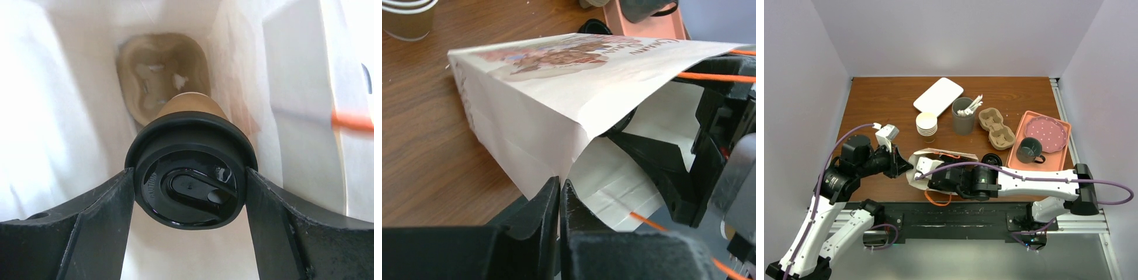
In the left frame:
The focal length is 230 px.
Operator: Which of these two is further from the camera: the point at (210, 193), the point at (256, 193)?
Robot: the point at (210, 193)
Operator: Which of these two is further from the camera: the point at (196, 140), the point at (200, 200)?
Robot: the point at (200, 200)
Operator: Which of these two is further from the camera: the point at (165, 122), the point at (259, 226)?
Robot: the point at (165, 122)
